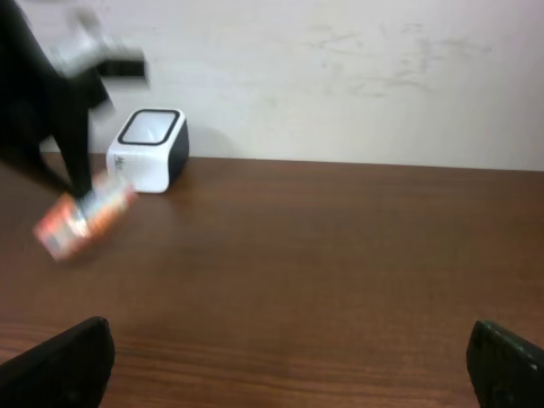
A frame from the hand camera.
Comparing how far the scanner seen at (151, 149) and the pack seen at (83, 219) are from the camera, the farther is the scanner.
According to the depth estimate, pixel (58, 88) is 24.0 cm from the camera.
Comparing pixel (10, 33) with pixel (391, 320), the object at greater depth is pixel (391, 320).
